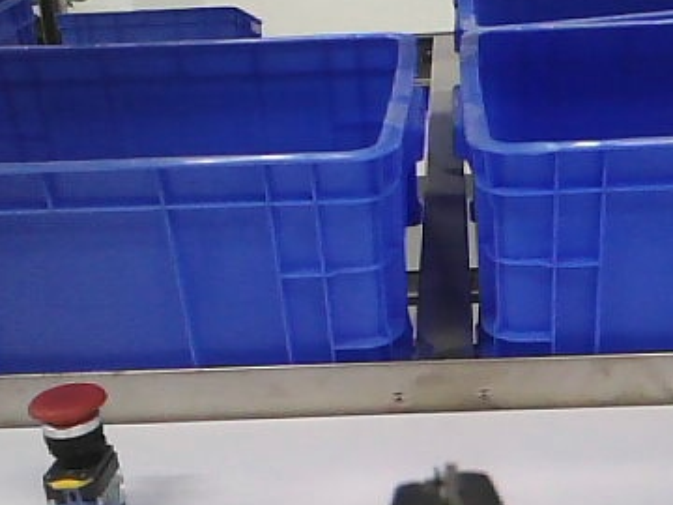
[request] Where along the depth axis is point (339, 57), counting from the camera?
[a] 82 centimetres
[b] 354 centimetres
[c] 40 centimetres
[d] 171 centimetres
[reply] [a]
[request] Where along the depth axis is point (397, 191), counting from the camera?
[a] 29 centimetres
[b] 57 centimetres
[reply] [b]
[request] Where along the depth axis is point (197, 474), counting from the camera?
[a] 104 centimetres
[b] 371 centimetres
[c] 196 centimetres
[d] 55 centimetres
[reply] [d]
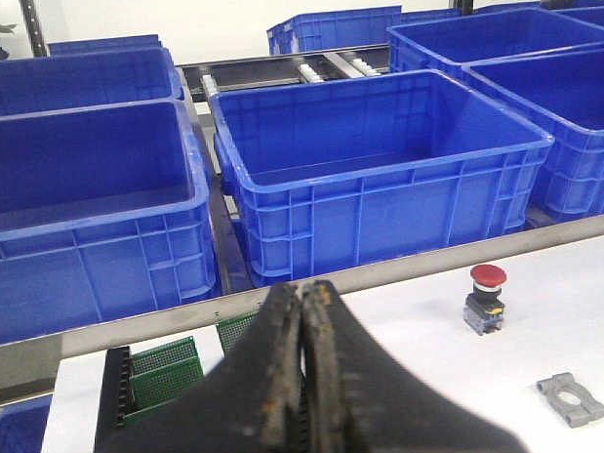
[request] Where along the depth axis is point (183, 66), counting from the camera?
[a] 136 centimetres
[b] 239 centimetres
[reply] [a]
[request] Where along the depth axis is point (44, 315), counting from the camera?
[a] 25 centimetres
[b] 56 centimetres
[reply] [b]
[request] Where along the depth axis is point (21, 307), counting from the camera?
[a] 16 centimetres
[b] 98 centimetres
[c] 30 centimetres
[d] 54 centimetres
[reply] [d]
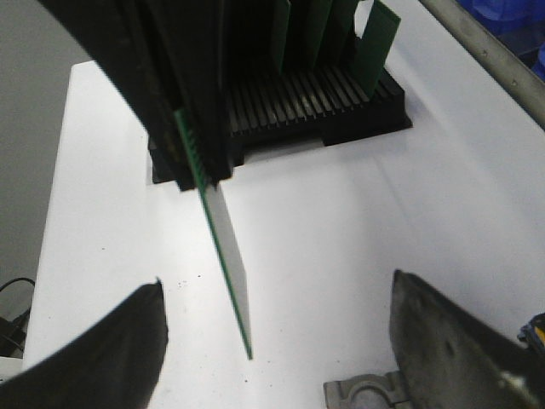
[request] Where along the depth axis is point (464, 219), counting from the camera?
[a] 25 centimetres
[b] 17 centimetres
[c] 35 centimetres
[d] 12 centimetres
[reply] [c]
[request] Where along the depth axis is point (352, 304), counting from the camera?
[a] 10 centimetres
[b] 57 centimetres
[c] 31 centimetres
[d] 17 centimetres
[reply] [c]
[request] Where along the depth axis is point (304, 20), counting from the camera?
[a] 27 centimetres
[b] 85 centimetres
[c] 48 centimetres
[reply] [c]
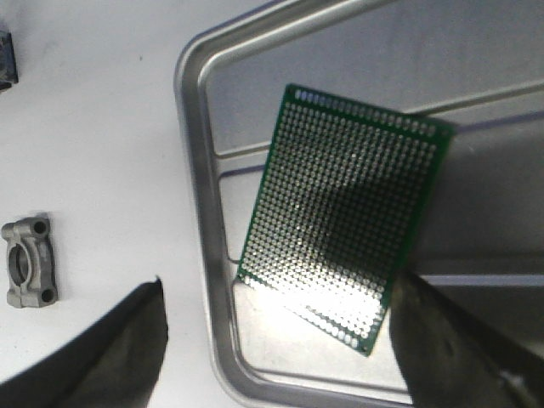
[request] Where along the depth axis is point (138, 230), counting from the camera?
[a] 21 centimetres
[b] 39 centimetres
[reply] [a]
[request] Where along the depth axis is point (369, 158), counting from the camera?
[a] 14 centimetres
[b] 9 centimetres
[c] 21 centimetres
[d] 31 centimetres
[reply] [a]
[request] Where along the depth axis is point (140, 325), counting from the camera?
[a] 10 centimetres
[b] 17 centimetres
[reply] [a]
